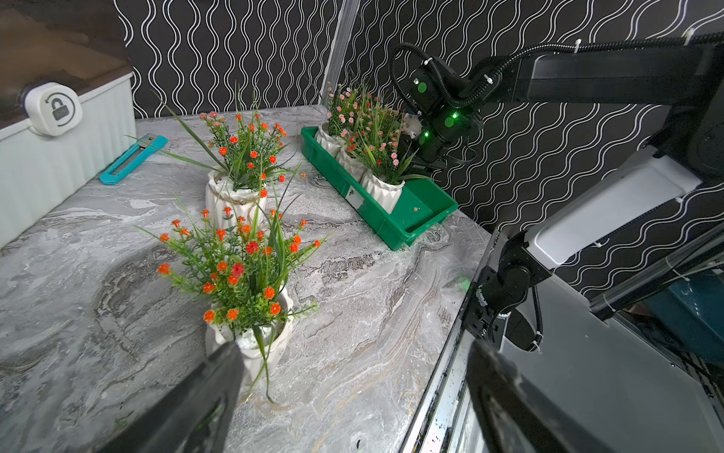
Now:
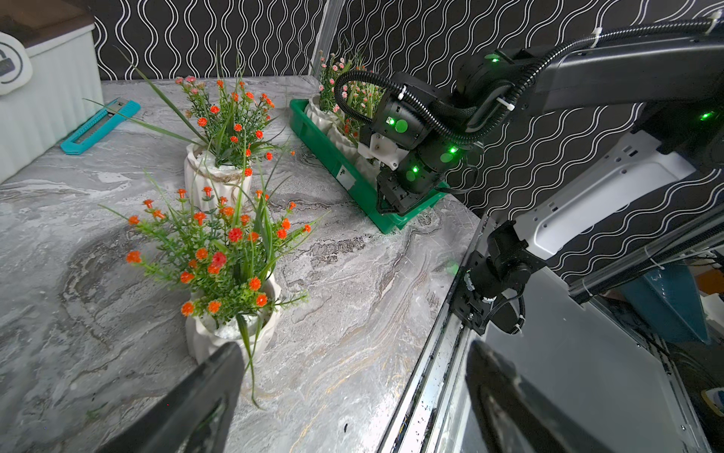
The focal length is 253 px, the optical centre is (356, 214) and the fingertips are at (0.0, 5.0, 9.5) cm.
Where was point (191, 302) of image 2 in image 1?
[212, 310]
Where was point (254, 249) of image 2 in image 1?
[269, 263]
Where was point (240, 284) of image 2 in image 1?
[255, 294]
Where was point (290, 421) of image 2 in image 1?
[303, 435]
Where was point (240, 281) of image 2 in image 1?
[256, 292]
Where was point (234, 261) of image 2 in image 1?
[250, 272]
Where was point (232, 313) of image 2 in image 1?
[248, 323]
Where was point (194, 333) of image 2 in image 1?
[213, 344]
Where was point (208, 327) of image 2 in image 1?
[226, 338]
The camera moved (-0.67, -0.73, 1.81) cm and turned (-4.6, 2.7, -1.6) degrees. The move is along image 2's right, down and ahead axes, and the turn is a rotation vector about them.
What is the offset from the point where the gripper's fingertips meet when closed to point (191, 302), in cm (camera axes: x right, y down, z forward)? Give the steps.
In image 1: (212, 310)
Lens distortion: small, but non-square pixels can throw off triangulation
Depth by eye ≈ 18.4 cm
Right of the camera ≈ -12.0 cm
Down from the camera ≈ 6.0 cm
Offset = (right, down, depth) - fingertips = (-12.0, 6.0, 18.4) - (0.0, 5.0, 9.5) = (-12.0, 1.0, 8.9) cm
Between the fingers? no
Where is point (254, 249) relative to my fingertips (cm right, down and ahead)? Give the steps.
In image 1: (269, 263)
Lens distortion: small, but non-square pixels can throw off triangulation
Depth by eye ≈ 20.4 cm
Right of the camera = (x - centre x) × depth / focal length = (254 - 356) × 20.4 / 253 = -8.2 cm
Down from the camera = (y - centre y) × depth / focal length = (249 - 214) × 20.4 / 253 = 2.8 cm
Offset = (right, down, depth) - fingertips = (-8.2, 2.8, 20.4) - (0.0, 5.0, 9.5) = (-8.2, -2.2, 10.9) cm
Between the fingers? no
